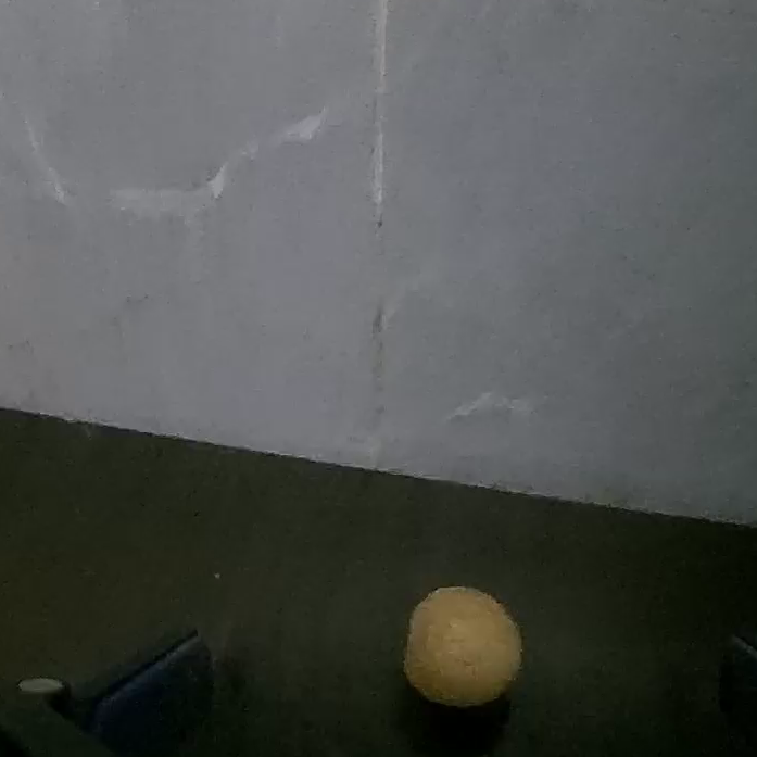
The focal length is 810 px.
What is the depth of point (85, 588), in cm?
20.1
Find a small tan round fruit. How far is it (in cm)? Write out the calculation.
Location: (466, 647)
Edges: (455, 706), (473, 589)
Span in pixels = √((473 − 455)² + (706 − 589)²) = 118 px
Real span ≈ 2.7 cm
Distance from the camera = focal length × real span / span in pixels = 810 × 2.7 / 118 = 18.5 cm
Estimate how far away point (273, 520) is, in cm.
22.6
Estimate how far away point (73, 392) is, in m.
0.248
